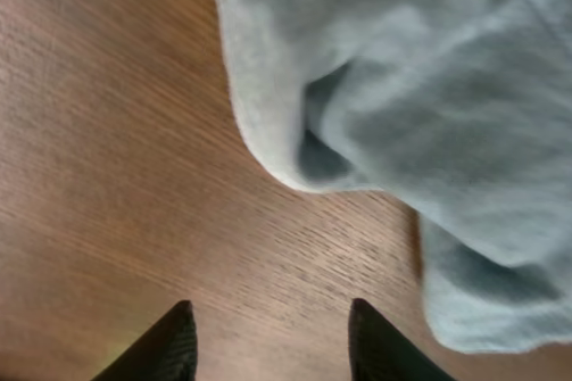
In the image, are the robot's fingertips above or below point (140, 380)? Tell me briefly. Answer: The robot's fingertips appear above point (140, 380) in the image.
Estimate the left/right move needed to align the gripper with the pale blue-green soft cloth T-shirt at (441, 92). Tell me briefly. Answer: 45mm to the right, roughly.
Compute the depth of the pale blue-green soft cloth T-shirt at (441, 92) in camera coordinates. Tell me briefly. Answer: The camera is 98mm from the pale blue-green soft cloth T-shirt at (441, 92).
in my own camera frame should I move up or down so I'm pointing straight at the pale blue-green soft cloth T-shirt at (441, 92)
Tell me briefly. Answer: Up in the wrist-cam view.
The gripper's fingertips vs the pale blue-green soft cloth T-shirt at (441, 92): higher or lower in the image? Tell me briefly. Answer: The gripper's fingertips are lower in the image.
